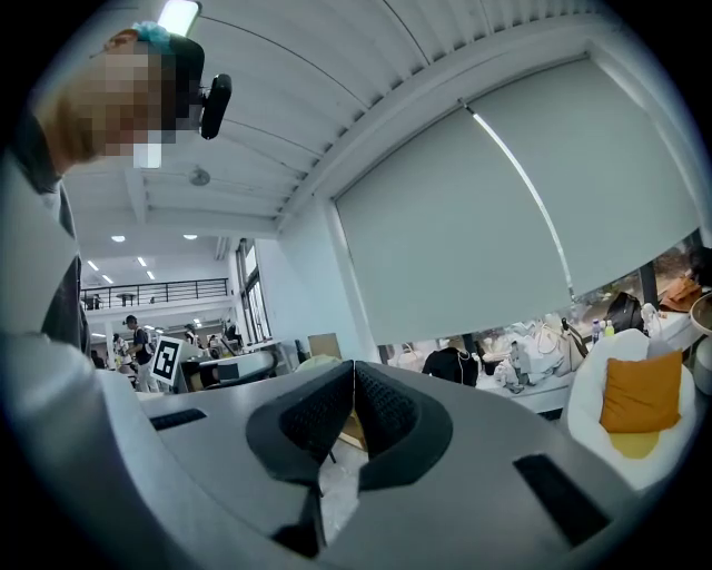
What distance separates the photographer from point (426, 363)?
3.511 ft

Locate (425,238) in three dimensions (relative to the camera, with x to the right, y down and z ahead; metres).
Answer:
(0.589, -0.366, 1.301)

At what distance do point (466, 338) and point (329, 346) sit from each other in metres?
1.455

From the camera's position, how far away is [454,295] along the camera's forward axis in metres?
1.182

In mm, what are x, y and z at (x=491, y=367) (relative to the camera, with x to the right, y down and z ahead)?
(1031, 644, 970)

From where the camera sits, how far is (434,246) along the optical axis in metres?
1.260

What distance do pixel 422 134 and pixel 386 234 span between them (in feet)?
3.388

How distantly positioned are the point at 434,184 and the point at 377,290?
3.596 ft

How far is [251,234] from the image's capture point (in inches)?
88.20

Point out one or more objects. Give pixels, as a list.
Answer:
- orange cushion [642, 393]

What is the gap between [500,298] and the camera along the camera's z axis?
0.960 metres

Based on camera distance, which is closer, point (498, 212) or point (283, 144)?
point (498, 212)

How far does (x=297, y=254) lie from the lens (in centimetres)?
223.3

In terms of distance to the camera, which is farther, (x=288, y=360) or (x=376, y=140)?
(x=288, y=360)

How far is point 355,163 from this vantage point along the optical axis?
1.547m

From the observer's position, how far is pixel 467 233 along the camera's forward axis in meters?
1.081

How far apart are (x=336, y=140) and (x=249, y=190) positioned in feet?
3.998

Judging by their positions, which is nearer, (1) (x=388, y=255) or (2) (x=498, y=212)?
(2) (x=498, y=212)
